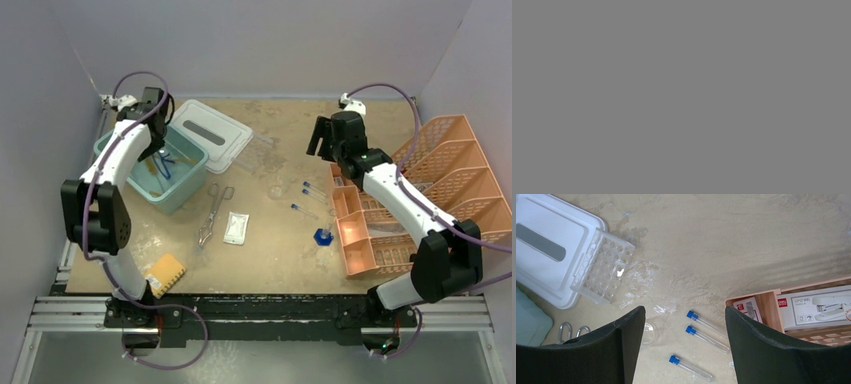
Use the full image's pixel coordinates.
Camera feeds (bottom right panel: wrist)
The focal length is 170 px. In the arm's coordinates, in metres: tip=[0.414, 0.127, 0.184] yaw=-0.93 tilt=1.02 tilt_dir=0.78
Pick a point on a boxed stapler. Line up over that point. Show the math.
Boxed stapler: at (816, 306)
Where the gripper would land: (707, 309)
Error right in the image ≈ 0.160 m
Error up in the image ≈ 0.003 m
Image right, in the arm's axes = (cos(yaw), sin(yaw)) = (cos(-0.93), sin(-0.93)) = (0.598, -0.802)
Image up, in the arm's axes = (-sin(yaw), cos(yaw)) = (0.802, 0.598)
Move = error right · image right + error up · image up = 0.160 · (0.598, -0.802) + 0.003 · (0.802, 0.598) = (0.098, -0.127) m
Goal = tip + move = (0.414, 0.127) + (0.098, -0.127) = (0.512, 0.000) m
Distance to move = √(0.098² + (-0.127)²) = 0.160 m
Already lined up (within 0.02 m)? 0.160 ≥ 0.02, so no
